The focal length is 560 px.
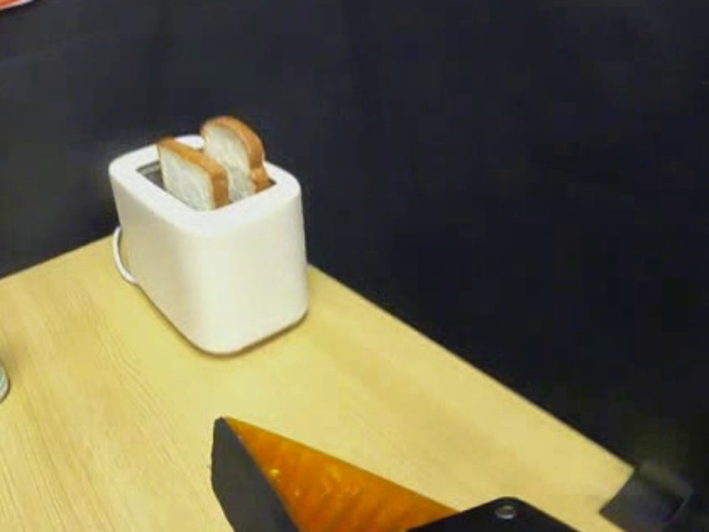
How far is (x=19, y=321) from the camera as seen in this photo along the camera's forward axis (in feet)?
1.79

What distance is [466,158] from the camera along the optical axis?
2.829 ft

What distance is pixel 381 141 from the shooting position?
37.90 inches

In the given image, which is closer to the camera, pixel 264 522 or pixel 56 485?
pixel 264 522

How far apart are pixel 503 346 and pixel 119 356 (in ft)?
2.32

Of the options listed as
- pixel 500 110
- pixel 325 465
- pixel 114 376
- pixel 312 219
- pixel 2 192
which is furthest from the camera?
pixel 312 219

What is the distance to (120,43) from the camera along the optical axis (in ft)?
2.10

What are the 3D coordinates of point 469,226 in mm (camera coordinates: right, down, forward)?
(203, -67, 921)

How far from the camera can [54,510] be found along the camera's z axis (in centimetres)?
34.3

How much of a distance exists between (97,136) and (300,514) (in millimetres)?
723

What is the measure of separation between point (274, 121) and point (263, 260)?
1.587 feet

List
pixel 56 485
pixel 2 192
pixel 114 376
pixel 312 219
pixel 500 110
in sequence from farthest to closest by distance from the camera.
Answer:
pixel 312 219
pixel 500 110
pixel 2 192
pixel 114 376
pixel 56 485

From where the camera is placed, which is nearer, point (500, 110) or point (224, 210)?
point (224, 210)

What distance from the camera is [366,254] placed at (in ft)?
3.63

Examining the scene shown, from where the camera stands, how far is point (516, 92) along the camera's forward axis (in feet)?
2.48

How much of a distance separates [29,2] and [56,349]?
0.51 meters

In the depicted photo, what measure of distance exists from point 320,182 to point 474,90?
0.34 meters

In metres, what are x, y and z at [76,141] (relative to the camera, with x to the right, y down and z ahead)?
(-0.380, -0.198, 0.663)

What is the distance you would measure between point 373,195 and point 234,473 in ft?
3.02

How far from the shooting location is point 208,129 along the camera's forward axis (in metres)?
0.47

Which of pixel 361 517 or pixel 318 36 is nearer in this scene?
pixel 361 517

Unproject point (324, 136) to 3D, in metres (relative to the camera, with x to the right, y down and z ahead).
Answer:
(-0.047, -0.253, 0.944)

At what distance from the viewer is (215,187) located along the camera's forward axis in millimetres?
429
